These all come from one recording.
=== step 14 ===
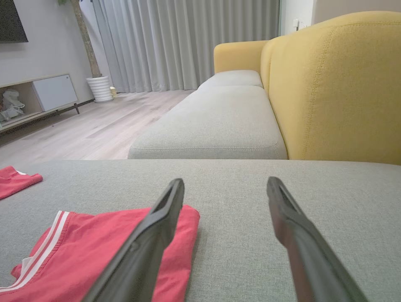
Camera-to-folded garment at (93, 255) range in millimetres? 247 mm
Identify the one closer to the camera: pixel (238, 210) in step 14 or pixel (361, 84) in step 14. pixel (238, 210) in step 14
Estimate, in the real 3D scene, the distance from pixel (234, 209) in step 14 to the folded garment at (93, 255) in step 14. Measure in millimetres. 199 mm
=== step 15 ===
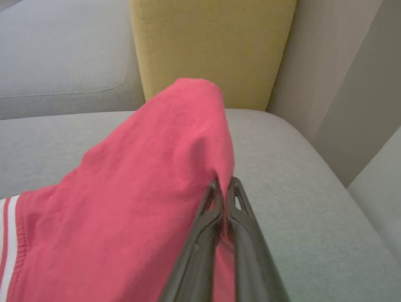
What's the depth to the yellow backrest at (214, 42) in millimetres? 398 mm
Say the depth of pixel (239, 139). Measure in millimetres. 327 mm
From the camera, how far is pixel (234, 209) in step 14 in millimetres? 322 mm
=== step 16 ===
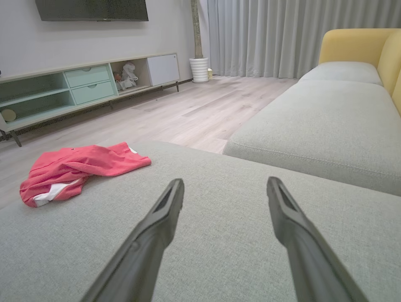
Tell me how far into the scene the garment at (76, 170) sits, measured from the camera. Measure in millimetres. 445 mm
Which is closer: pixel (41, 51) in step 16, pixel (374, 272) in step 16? pixel (374, 272) in step 16
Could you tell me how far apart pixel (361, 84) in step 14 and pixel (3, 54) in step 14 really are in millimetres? 3277 mm
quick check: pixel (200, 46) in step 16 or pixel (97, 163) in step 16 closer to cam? pixel (97, 163) in step 16
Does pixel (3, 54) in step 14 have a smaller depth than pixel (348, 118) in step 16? no
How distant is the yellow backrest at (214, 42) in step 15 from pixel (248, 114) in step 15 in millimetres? 147 mm
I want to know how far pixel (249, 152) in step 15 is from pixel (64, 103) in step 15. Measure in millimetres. 423 mm
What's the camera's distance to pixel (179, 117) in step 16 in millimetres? 2030 mm
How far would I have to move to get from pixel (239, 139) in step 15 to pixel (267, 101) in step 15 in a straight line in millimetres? 250 mm
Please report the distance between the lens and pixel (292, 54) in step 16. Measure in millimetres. 3316 mm
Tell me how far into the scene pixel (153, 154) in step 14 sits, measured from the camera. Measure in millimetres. 722 mm
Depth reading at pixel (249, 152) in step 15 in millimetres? 301 mm
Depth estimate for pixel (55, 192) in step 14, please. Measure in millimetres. 446 mm
